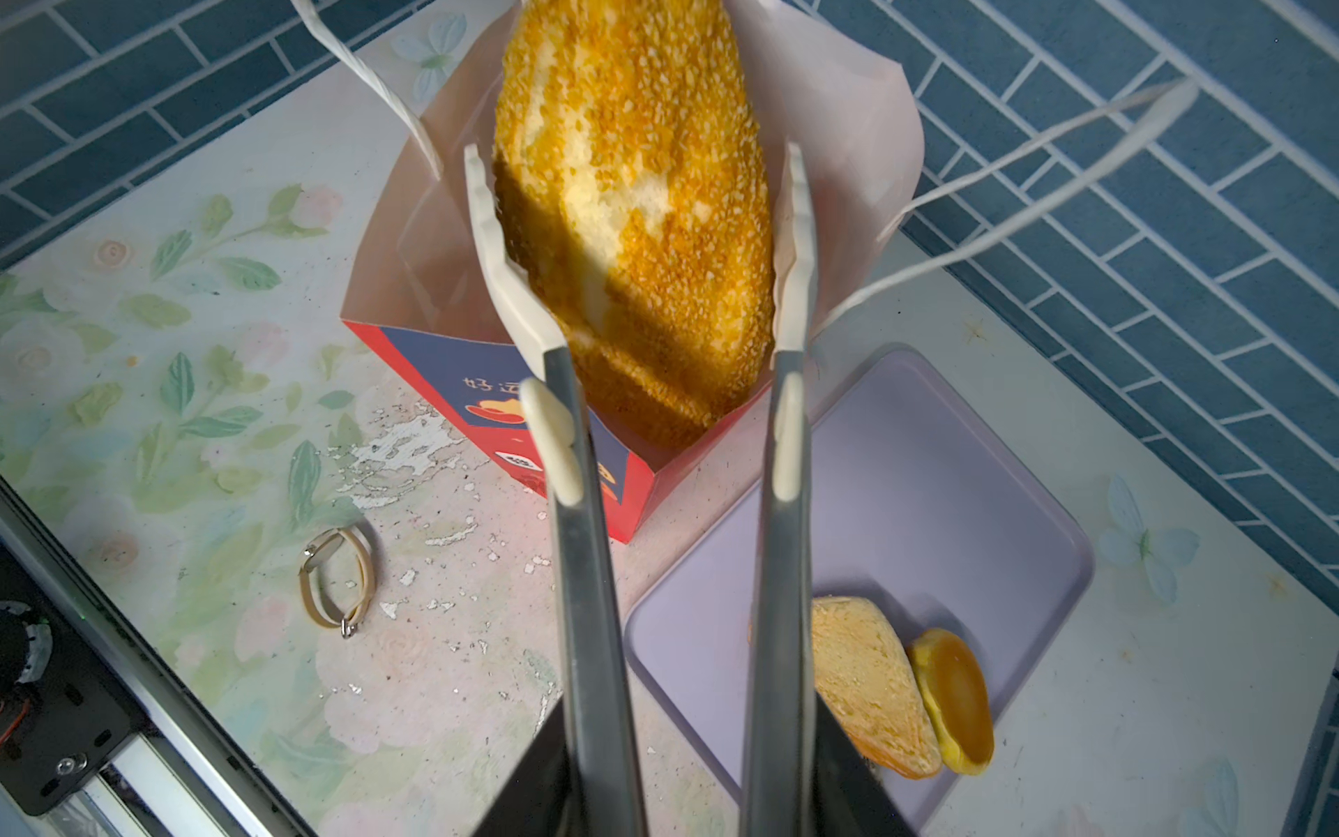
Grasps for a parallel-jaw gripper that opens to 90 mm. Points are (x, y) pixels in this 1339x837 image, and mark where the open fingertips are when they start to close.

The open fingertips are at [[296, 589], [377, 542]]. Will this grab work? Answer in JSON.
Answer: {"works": true}

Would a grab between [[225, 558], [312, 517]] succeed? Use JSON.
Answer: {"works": false, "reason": "misses"}

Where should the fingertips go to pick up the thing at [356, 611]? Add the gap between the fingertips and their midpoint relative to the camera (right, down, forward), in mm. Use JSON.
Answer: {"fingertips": [[297, 608], [389, 563]], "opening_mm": 67, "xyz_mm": [-256, 104, 358]}

